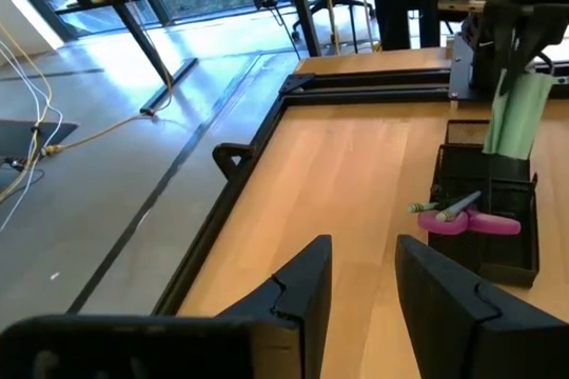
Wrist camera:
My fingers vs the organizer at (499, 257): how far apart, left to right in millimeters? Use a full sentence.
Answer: To line the gripper up with the organizer at (499, 257), it needs to move 168 mm right.
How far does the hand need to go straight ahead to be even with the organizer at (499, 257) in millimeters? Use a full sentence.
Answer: In the pointing direction, the distance still to close between the jaws and the organizer at (499, 257) is 211 mm.
